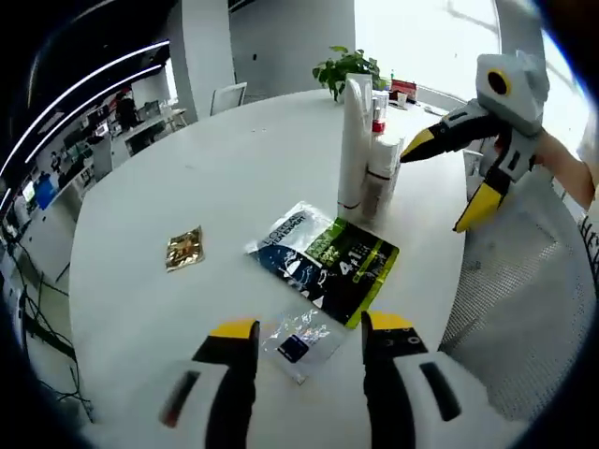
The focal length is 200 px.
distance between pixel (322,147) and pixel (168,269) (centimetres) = 40.9
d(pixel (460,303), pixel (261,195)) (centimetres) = 33.9
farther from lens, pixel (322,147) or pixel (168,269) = pixel (322,147)
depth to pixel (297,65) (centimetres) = 212.4
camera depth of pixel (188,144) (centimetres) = 57.8
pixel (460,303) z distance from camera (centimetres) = 17.1
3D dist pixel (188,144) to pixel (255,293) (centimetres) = 63.2
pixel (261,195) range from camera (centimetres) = 32.4
